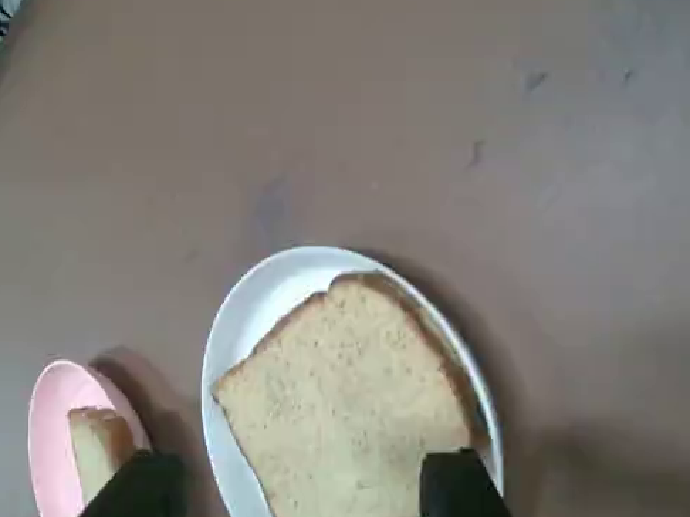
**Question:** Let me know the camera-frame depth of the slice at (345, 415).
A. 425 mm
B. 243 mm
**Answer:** B

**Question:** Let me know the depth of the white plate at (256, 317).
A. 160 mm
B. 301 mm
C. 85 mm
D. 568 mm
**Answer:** B

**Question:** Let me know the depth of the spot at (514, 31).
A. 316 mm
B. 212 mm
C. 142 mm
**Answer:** B

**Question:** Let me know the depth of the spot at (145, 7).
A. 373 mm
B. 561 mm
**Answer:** A

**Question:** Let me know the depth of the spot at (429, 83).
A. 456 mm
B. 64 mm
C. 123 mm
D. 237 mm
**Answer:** D

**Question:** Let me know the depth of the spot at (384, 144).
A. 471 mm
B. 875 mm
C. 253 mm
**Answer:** C

